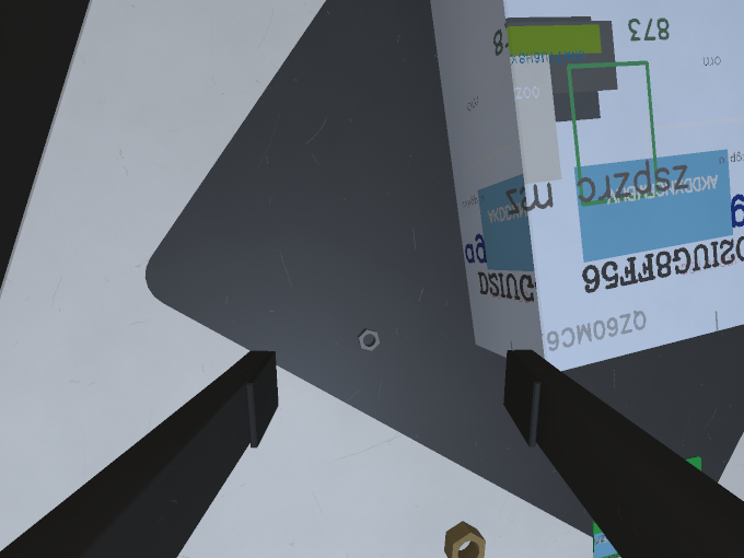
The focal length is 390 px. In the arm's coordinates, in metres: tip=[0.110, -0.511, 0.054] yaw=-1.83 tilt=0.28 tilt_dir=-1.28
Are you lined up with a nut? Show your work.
Nut: pixel (372, 344)
Where the gripper would land: (363, 347)
Offset right in the picture ≈ 0.005 m
Offset up in the picture ≈ 0.001 m
Picture right, in the arm's axes = (cos(yaw), sin(yaw)) = (cos(-1.83), sin(-1.83)) = (-0.256, -0.967)
Picture up, in the arm's axes = (-sin(yaw), cos(yaw)) = (0.967, -0.256)
Move = offset right * picture right + offset up * picture up = 0.005 * (-0.256, -0.967) + 0.001 * (0.967, -0.256) = (0.000, -0.005) m
Target = tip + move = (0.110, -0.511) + (0.000, -0.005) = (0.110, -0.516) m
Length of the move = sqrt(0.000^2 + (-0.005)^2) = 0.005 m
Lined up (within 0.02 m)? 0.005 < 0.02, so yes
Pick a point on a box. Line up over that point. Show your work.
Box: pixel (612, 163)
Where the gripper would land: (363, 347)
Offset right in the picture ≈ 0.091 m
Offset up in the picture ≈ 0.082 m
Picture right, in the arm's axes = (cos(yaw), sin(yaw)) = (cos(-1.83), sin(-1.83)) = (-0.256, -0.967)
Picture up, in the arm's axes = (-sin(yaw), cos(yaw)) = (0.967, -0.256)
Move = offset right * picture right + offset up * picture up = 0.091 * (-0.256, -0.967) + 0.082 * (0.967, -0.256) = (0.056, -0.109) m
Target = tip + move = (0.110, -0.511) + (0.056, -0.109) = (0.166, -0.620) m
Length of the move = sqrt(0.056^2 + (-0.109)^2) = 0.123 m
Lined up already (within 0.02 m)? 0.123 >= 0.02, so no
